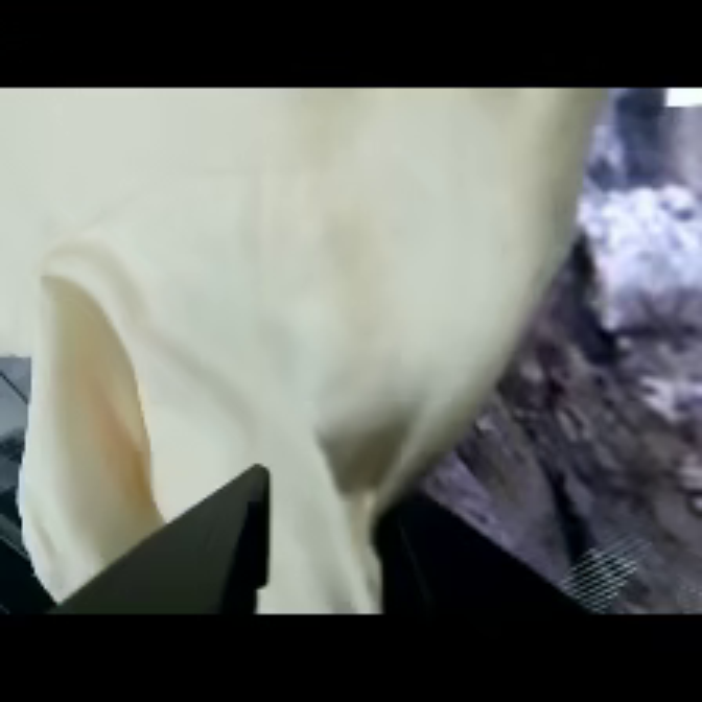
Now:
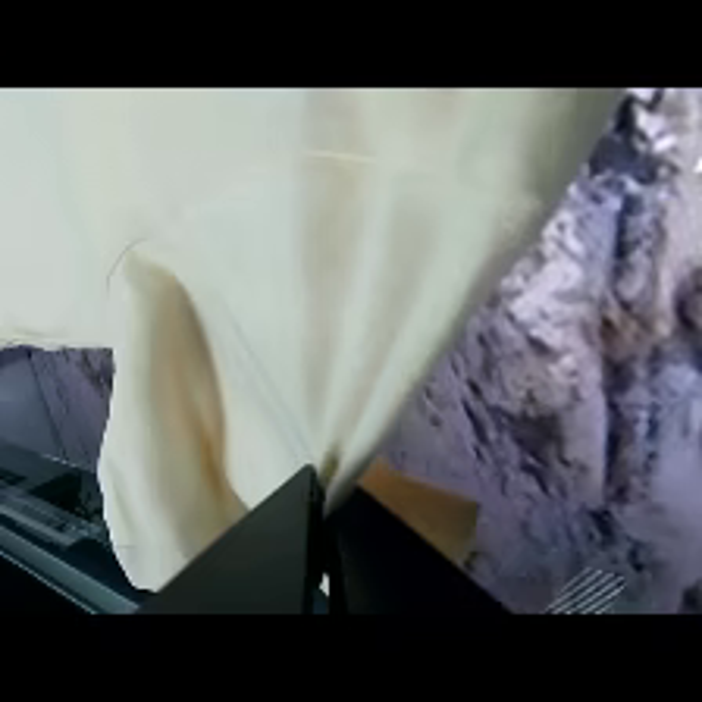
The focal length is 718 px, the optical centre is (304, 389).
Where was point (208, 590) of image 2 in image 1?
on the gripper
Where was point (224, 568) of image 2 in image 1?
on the gripper
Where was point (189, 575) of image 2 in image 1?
on the gripper
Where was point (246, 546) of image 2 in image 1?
on the gripper
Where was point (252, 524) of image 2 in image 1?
on the gripper
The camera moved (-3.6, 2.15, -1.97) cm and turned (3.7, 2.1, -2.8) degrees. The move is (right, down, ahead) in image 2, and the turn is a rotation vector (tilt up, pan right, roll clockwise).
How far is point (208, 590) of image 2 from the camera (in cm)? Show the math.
Same point in image 1: it moves with the camera, so can't triangulate
Estimated depth ≈ 11.1 cm
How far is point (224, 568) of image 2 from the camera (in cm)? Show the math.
Same point in image 1: it moves with the camera, so can't triangulate
Estimated depth ≈ 11.7 cm
